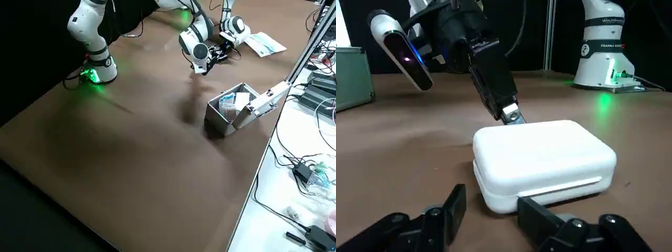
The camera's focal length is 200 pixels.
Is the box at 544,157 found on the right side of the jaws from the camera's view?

Yes.

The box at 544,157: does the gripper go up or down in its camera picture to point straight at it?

Up.

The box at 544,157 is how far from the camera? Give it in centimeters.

14.8 centimetres.

